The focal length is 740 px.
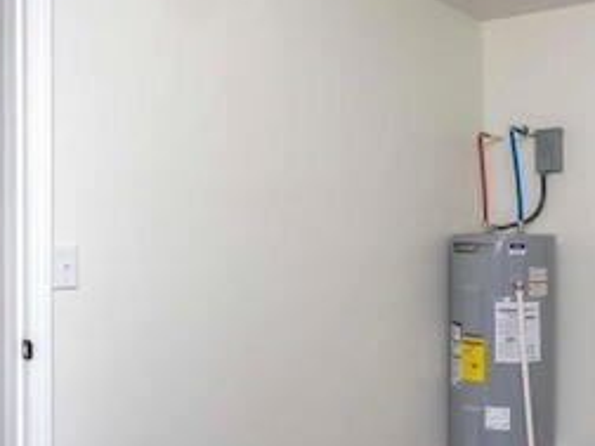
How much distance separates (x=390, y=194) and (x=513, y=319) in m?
0.80

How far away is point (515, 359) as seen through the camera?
3.27 m

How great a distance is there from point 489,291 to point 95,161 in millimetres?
1877

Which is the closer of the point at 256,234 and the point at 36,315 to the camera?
the point at 36,315

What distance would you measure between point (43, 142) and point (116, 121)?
254 mm

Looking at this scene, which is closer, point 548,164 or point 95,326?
point 95,326

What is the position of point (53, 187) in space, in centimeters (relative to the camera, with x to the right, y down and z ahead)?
(-67, -10, 213)

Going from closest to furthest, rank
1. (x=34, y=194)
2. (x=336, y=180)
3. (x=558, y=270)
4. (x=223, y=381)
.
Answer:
(x=34, y=194)
(x=223, y=381)
(x=336, y=180)
(x=558, y=270)

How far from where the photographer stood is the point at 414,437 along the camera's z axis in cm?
346

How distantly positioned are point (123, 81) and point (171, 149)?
26cm

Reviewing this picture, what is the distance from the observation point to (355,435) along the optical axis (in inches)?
123

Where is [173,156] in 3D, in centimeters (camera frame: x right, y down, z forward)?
(-39, -21, 245)

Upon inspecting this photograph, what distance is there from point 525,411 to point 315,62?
5.93 ft

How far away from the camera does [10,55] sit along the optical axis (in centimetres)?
212

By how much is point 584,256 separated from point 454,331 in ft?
2.49

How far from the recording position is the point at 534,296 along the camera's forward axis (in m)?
3.31

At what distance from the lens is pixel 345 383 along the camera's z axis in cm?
308

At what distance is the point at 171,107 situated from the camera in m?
2.44

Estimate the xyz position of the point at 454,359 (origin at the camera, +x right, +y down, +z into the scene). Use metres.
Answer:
(0.77, 0.66, 3.47)

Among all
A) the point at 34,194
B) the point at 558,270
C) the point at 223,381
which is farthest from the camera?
the point at 558,270

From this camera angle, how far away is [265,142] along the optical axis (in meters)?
2.75

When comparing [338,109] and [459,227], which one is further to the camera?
[459,227]

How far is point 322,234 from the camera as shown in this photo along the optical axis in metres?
2.98
